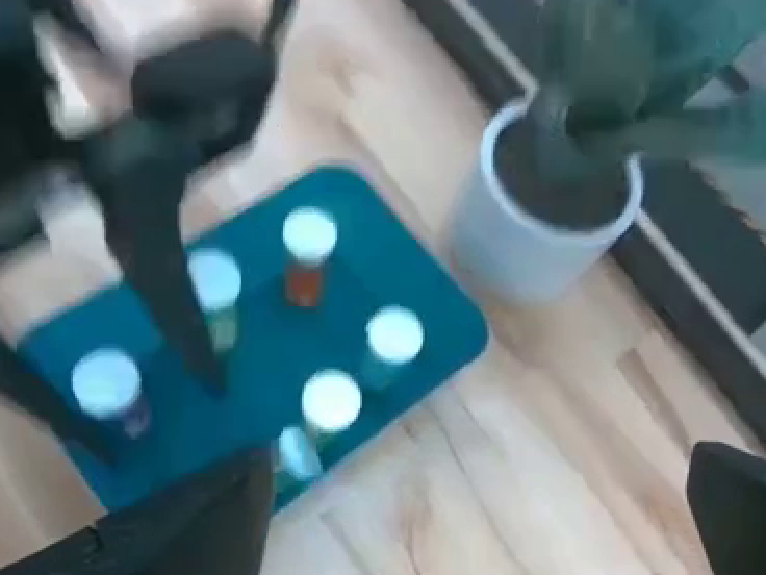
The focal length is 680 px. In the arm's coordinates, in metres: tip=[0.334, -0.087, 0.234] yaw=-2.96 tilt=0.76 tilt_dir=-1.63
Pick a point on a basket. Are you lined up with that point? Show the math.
Basket: pixel (438, 317)
Where the gripper would land if lowered vertically: (331, 566)
Error right in the picture ≈ 0.045 m
Error up in the picture ≈ 0.122 m
Picture right, in the arm's axes = (cos(yaw), sin(yaw)) = (cos(-2.96), sin(-2.96)) = (-0.984, -0.181)
Picture up, in the arm's axes = (-sin(yaw), cos(yaw)) = (0.181, -0.984)
Move = error right * picture right + error up * picture up = 0.045 * (-0.984, -0.181) + 0.122 * (0.181, -0.984) = (-0.022, -0.128) m
Target = tip + move = (0.334, -0.087) + (-0.022, -0.128) = (0.312, -0.215) m
Distance to move = sqrt((-0.022)^2 + (-0.128)^2) = 0.130 m
Lined up (within 0.02 m)? 0.130 >= 0.02, so no
